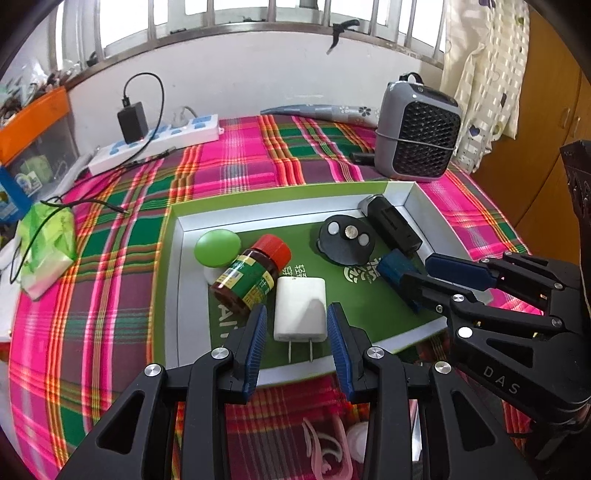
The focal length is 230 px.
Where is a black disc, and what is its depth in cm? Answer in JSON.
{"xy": [346, 240], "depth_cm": 17.7}
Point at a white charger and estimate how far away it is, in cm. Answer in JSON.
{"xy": [301, 308], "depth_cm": 13.7}
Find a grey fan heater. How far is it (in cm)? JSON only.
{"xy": [419, 135], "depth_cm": 20.9}
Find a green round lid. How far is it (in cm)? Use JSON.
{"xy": [217, 247], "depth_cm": 14.8}
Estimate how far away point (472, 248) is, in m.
0.206
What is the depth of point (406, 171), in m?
0.247
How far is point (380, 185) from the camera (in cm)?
20.4
